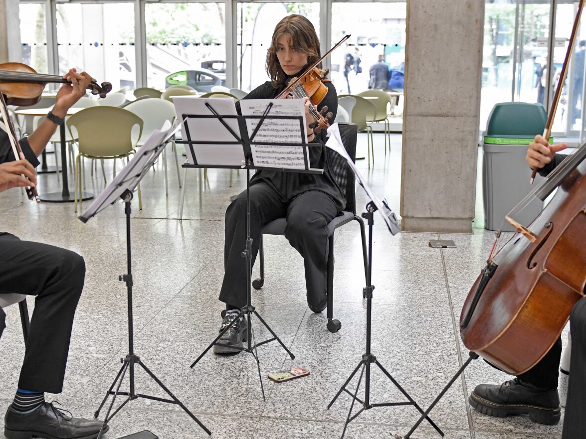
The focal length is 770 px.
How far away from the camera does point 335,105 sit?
11.2ft

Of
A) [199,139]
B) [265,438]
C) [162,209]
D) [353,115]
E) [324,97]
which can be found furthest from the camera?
[353,115]

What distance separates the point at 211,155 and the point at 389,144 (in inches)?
303

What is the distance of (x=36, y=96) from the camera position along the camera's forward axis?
2.44 meters

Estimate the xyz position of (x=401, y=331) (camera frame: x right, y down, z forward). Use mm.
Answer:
(455, 467, 3215)

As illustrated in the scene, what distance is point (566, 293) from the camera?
1900mm

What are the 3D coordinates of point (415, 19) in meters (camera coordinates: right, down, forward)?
(0.77, -1.26, 4.87)

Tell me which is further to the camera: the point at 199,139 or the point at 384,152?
the point at 384,152

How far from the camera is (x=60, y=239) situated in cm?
489

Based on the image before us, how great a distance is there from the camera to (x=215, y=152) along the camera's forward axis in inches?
115

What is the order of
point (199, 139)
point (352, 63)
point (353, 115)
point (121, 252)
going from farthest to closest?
point (352, 63) → point (353, 115) → point (121, 252) → point (199, 139)

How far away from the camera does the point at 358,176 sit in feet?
7.27

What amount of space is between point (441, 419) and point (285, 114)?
43.8 inches

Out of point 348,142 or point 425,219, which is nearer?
point 348,142

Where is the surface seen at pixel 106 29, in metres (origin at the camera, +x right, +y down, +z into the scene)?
(-3.30, -3.37, 13.76)

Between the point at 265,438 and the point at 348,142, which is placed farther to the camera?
the point at 348,142

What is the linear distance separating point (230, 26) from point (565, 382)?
11.4 m

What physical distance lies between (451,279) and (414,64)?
1.60 m

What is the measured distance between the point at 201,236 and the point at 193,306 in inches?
59.4

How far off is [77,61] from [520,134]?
10641mm

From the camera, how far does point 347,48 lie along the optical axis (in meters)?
13.1

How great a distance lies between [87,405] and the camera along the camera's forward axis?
2.52m

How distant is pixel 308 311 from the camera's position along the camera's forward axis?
3527 mm
